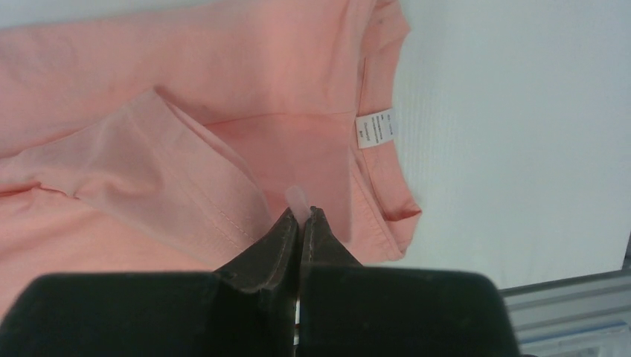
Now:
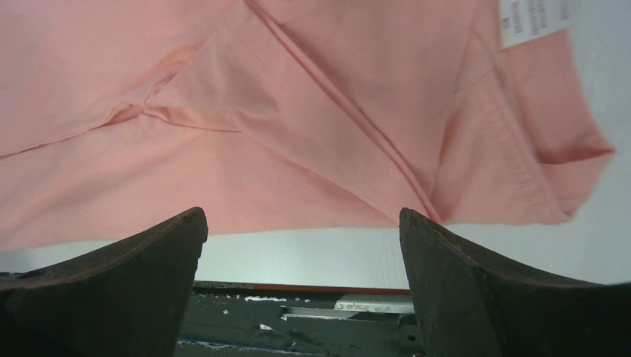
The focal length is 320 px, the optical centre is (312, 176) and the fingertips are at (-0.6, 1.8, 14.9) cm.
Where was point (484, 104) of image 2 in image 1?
[351, 184]
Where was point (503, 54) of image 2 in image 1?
[360, 152]
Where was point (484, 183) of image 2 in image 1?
[354, 237]
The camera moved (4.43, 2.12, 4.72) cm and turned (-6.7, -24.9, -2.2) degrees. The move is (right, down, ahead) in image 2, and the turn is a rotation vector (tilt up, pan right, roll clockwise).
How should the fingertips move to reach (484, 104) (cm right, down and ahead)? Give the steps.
Match in image 1: (351, 184)
Lens distortion: small
With the camera's turn undone = (351, 184) rotated by (6.7, 24.9, 2.2) degrees = (512, 149)
Disparity in y = 149 - 104 = 45 px
Pixels from centre = 149 - 176 = -27 px
Depth = (focal length × move down - pixels from centre × move ahead) / disparity = (320 × 2.12 - (-27) × 4.72) / 45 = (678.4 - (-127.44)) / 45 = 805.84 / 45 = 17.9 cm
Right of the camera = (x - centre x) × depth / focal length = (484 - 312) × 17.9 / 320 = 9.6 cm
Down from the camera = (y - centre y) × depth / focal length = (104 - 176) × 17.9 / 320 = -4.0 cm
Offset = (right, down, depth) - fingertips = (9.6, -4.0, 17.9) - (-0.6, 1.8, 14.9) = (10.2, -5.8, 3.0) cm
Is that point where the fingertips would close? no
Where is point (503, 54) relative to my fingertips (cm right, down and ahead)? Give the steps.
Match in image 1: (360, 152)
Lens distortion: small
With the camera's turn undone = (360, 152) rotated by (6.7, 24.9, 2.2) degrees = (528, 110)
Disparity in y = 110 - 54 = 56 px
Pixels from centre = 110 - 176 = -66 px
Depth = (focal length × move down - pixels from centre × move ahead) / disparity = (320 × 2.12 - (-66) × 4.72) / 56 = (678.4 - (-311.52)) / 56 = 989.92 / 56 = 17.7 cm
Right of the camera = (x - centre x) × depth / focal length = (503 - 312) × 17.7 / 320 = 10.6 cm
Down from the camera = (y - centre y) × depth / focal length = (54 - 176) × 17.7 / 320 = -6.7 cm
Offset = (right, down, depth) - fingertips = (10.6, -6.7, 17.7) - (-0.6, 1.8, 14.9) = (11.2, -8.5, 2.8) cm
Is that point where the fingertips would close? no
